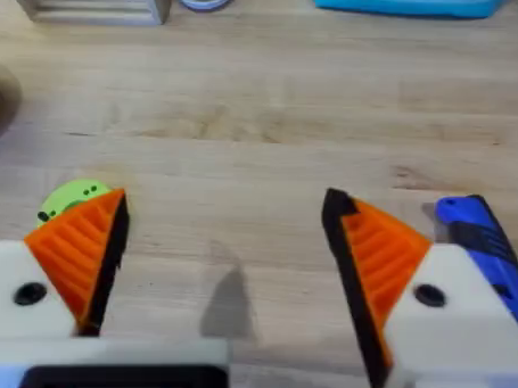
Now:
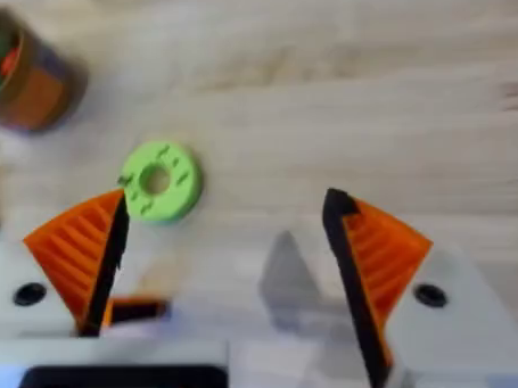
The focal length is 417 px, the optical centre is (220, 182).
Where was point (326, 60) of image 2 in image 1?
[255, 124]
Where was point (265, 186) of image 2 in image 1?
[190, 232]
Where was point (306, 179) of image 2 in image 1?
[229, 229]
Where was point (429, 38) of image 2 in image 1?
[342, 118]
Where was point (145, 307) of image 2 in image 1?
hidden
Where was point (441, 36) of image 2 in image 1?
[351, 119]
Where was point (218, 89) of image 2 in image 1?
[153, 135]
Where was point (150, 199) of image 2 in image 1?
hidden
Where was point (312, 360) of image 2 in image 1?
out of view
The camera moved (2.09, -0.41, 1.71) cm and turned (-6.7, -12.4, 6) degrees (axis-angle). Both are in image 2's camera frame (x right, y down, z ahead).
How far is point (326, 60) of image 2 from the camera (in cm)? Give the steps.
Same point in image 1: (255, 124)
Lens distortion: small
With the camera's turn undone = (255, 124) rotated by (6.7, 12.4, -6) degrees = (342, 61)
Disparity in x = 342 - 326 = 16 px
Pixels from centre = 342 - 220 = 122 px
Depth = (focal length × move right - pixels from centre × move ahead) / disparity = (417 × 2.09 - 122 × 1.71) / 16 = (871.53 - 208.62) / 16 = 662.91 / 16 = 41.4 cm
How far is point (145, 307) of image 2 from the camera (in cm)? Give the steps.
Same point in image 1: hidden, so can't triangulate
Depth ≈ 39.7 cm
